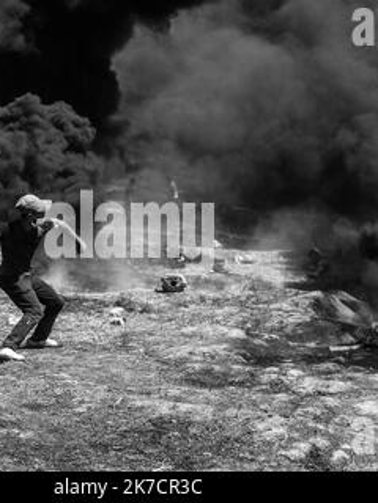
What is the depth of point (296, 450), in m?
5.715
